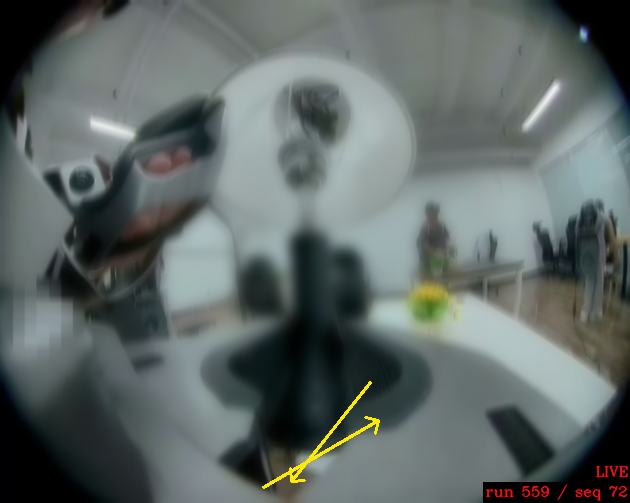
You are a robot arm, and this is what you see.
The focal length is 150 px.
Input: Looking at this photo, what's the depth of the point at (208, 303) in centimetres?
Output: 337 cm.
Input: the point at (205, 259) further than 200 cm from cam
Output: Yes.
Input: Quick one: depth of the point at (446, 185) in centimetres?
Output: 256 cm.
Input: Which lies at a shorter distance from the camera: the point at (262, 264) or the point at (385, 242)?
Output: The point at (262, 264).
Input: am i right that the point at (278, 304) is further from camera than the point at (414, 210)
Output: No.
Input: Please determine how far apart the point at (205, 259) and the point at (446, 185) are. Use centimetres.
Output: 617 cm.
